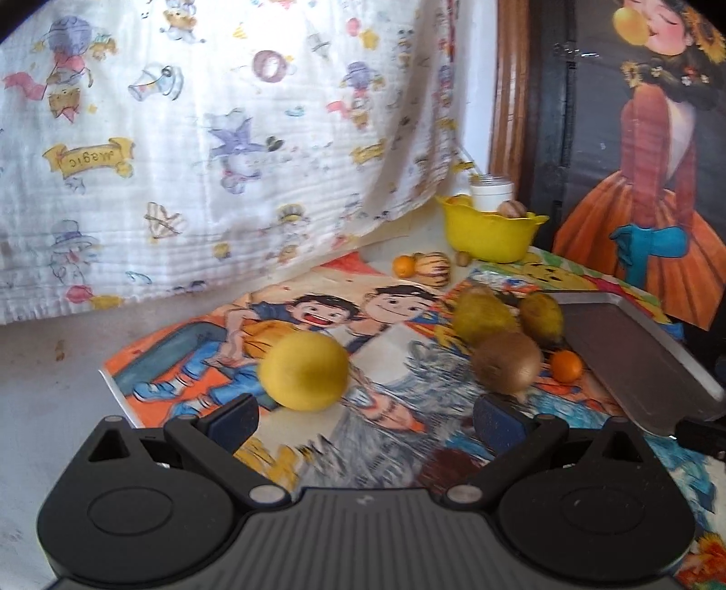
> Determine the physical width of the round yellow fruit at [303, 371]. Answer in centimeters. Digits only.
6.1
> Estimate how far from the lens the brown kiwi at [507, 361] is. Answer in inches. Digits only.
9.7
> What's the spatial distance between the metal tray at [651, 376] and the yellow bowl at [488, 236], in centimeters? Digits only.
35.5
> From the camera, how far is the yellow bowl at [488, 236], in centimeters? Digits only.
54.2
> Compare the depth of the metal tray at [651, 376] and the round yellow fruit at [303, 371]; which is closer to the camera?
round yellow fruit
